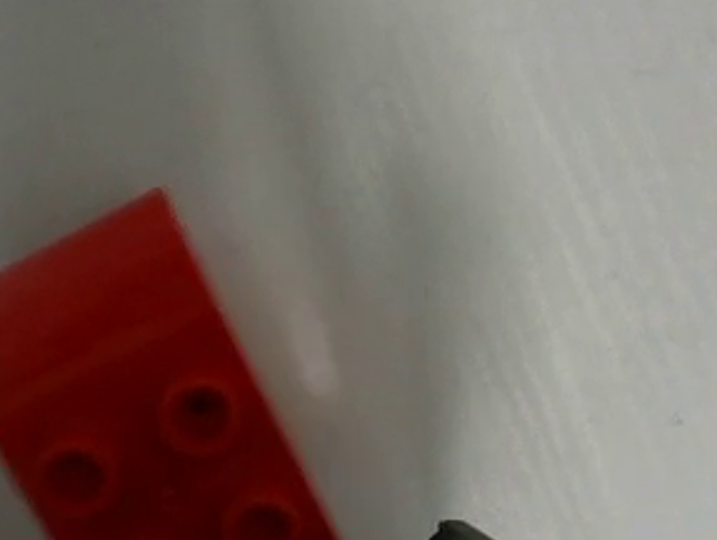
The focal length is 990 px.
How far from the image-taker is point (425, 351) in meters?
0.157

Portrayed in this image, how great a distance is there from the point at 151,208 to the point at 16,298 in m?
0.022

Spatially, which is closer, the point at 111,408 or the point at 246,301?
the point at 111,408

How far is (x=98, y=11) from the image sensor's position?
13.9cm

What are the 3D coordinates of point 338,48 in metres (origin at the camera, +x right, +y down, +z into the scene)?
(-0.003, -0.031, 0.147)

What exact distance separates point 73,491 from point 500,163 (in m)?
0.080

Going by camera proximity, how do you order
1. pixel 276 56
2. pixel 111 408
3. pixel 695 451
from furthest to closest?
pixel 695 451, pixel 276 56, pixel 111 408

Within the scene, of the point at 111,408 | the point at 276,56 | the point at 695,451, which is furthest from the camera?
the point at 695,451

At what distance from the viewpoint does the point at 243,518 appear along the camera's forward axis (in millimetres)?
118

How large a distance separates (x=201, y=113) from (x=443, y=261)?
4.3 cm

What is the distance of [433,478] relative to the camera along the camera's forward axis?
16.0 cm

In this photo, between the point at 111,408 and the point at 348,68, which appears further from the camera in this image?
the point at 348,68

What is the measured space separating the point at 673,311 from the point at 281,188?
65 mm

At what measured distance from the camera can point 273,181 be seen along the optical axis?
0.148 metres

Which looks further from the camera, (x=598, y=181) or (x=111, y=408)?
(x=598, y=181)

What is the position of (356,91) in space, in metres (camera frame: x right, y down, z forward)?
(-0.001, -0.026, 0.149)

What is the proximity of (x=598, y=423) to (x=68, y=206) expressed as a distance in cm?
9.1

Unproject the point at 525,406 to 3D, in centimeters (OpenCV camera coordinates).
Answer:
(2.6, 2.2, 16.1)

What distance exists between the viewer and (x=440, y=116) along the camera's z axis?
0.498 feet

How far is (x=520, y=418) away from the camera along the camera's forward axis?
0.530 ft

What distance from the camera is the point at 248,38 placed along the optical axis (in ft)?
0.473

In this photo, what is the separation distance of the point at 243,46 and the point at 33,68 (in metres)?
0.030

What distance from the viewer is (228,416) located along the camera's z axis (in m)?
0.117
